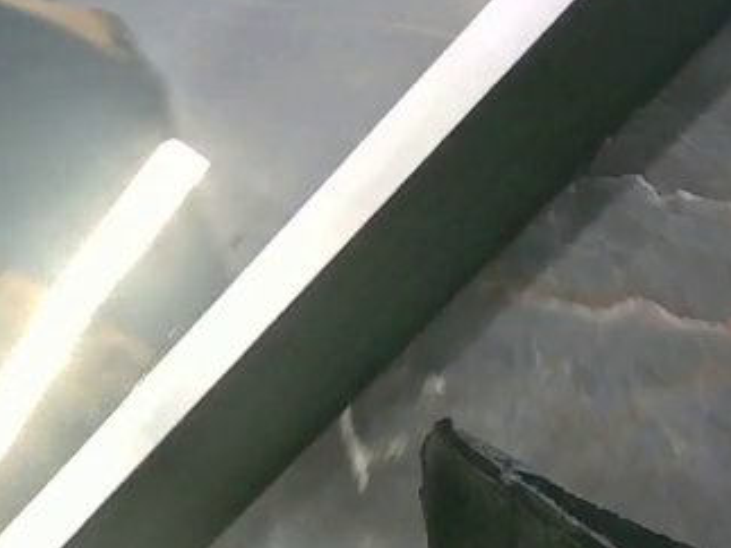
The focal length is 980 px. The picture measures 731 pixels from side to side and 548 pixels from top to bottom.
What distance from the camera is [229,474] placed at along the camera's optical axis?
0.634 ft

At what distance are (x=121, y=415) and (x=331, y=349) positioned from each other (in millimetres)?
44

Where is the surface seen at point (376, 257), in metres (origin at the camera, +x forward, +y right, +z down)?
(0.188, 0.001, -0.003)

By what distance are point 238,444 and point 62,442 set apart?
3.7 cm

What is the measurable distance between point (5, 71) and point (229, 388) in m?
0.08

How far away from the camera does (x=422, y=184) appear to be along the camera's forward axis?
18.6 cm

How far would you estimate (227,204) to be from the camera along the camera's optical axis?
0.638ft

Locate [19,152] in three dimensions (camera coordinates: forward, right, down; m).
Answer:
(0.199, -0.073, -0.026)

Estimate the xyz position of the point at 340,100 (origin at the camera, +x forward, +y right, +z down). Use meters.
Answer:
(0.194, -0.006, -0.033)

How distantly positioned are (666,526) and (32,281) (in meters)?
0.13

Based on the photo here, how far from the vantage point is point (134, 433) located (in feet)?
0.62

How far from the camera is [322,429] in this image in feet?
0.64

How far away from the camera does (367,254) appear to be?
0.19 metres

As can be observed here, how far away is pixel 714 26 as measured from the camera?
0.620 feet

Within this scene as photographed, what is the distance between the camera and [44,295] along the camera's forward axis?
0.645 ft

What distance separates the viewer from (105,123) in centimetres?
19.9

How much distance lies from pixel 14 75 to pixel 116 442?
8.1 centimetres

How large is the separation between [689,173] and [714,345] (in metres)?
0.03
